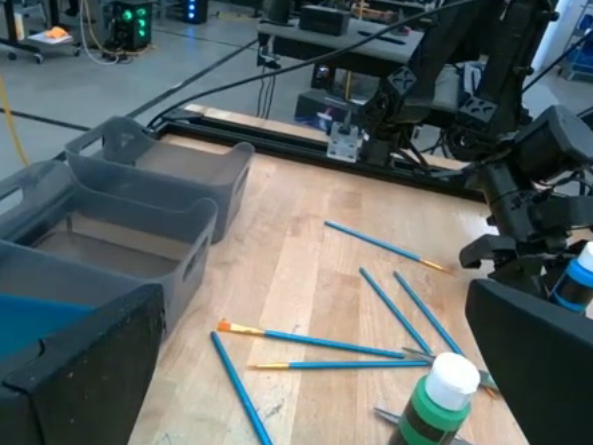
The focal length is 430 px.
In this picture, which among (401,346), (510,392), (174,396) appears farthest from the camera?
(401,346)

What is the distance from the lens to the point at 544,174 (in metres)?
0.49

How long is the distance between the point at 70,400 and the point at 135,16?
5.11 metres

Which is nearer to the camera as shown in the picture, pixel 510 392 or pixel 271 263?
pixel 510 392

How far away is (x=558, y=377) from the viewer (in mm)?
79

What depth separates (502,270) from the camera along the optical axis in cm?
48.6

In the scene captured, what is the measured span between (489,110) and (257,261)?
13.00 inches

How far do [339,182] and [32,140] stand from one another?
2.41 metres

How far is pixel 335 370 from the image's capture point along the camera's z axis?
1.223ft

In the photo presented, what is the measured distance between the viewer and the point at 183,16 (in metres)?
5.80

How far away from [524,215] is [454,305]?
124 mm

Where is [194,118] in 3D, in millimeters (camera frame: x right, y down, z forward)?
(-187, -190, 779)

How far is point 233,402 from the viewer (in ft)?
1.07

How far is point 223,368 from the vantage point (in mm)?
353

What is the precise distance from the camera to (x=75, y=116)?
281.3 centimetres

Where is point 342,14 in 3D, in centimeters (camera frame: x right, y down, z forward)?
(11.1, -50.9, 105.6)

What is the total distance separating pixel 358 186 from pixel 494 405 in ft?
1.29

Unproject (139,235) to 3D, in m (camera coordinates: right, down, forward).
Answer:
(-0.176, 0.015, 0.476)

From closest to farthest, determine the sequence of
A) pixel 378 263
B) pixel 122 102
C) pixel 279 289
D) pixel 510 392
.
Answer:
pixel 510 392
pixel 279 289
pixel 378 263
pixel 122 102

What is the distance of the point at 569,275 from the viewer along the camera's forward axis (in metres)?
0.45

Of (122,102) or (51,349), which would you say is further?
(122,102)

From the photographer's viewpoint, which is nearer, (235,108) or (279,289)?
(279,289)

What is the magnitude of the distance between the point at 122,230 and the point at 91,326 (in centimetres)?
42.9
